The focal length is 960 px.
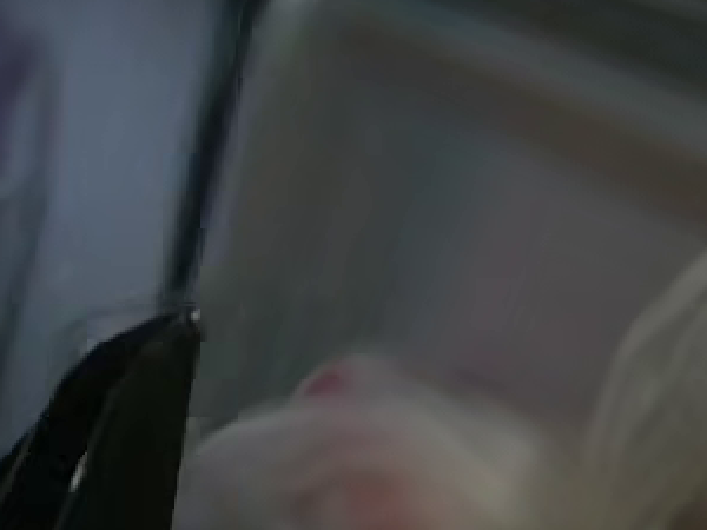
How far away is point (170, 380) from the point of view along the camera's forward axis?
10.6 cm

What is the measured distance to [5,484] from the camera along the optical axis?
0.08m

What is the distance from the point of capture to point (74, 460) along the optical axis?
0.08 metres

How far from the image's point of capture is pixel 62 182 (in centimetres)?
54.5
